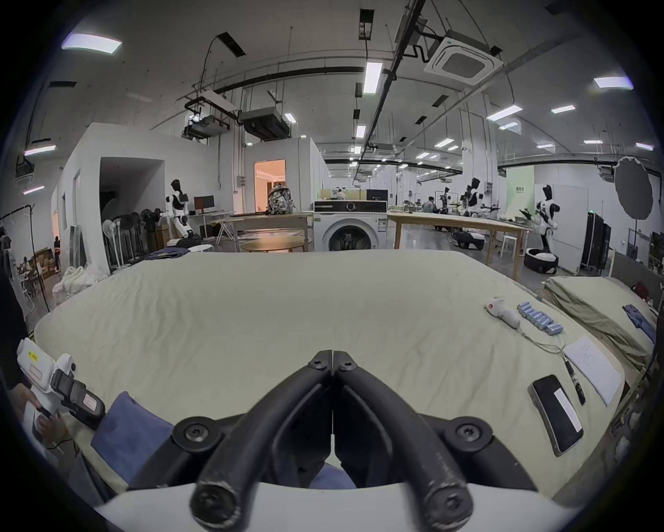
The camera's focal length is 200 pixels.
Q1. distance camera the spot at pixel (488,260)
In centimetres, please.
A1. 220.0 cm

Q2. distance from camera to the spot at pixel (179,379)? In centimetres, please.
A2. 24.6 cm

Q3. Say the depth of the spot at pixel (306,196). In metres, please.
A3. 6.264 m

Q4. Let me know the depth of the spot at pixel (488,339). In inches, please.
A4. 12.9 in

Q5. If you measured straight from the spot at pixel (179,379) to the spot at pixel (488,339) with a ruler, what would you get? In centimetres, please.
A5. 63.3 cm

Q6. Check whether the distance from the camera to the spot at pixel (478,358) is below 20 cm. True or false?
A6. False

